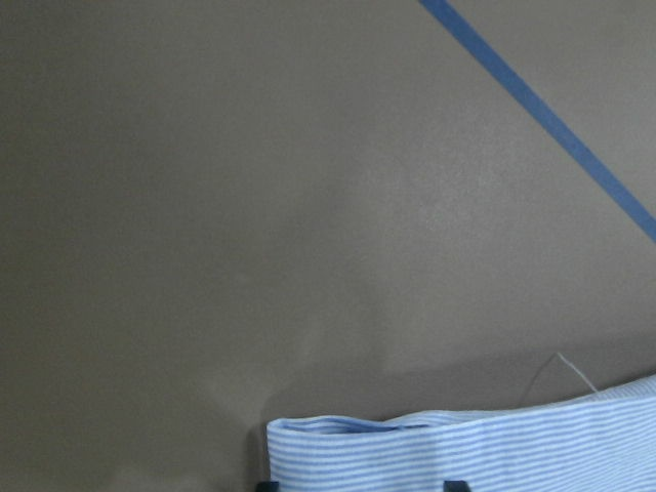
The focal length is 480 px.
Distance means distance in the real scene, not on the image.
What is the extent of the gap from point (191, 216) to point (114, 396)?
62 millimetres

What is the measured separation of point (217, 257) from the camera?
16.2cm

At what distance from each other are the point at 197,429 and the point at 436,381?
0.304ft

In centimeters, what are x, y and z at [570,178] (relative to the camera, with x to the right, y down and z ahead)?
(11.0, -3.2, 21.7)

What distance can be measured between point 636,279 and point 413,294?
13.0cm

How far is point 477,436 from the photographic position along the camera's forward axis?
18.5cm

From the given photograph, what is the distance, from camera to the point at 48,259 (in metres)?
0.14

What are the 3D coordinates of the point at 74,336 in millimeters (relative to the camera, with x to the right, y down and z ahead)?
(-78, 27, 146)

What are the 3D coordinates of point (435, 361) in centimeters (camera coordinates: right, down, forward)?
(4.3, 4.5, 19.0)

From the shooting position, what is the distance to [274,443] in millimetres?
162

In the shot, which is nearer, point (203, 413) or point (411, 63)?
point (203, 413)

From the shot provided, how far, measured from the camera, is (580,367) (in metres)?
0.22

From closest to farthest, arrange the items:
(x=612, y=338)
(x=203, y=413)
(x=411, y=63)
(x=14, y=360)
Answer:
(x=14, y=360), (x=203, y=413), (x=411, y=63), (x=612, y=338)

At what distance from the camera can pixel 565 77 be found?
22.0 centimetres

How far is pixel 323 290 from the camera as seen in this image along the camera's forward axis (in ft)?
0.57

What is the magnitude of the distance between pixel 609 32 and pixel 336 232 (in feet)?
0.59

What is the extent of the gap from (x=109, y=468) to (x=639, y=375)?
0.789ft

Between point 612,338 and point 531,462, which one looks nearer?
point 531,462

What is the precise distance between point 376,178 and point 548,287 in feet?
0.32

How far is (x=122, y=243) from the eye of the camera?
0.15 metres

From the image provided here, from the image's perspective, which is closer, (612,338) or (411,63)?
(411,63)

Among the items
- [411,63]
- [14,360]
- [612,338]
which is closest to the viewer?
[14,360]

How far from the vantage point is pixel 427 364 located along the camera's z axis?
18.9 cm
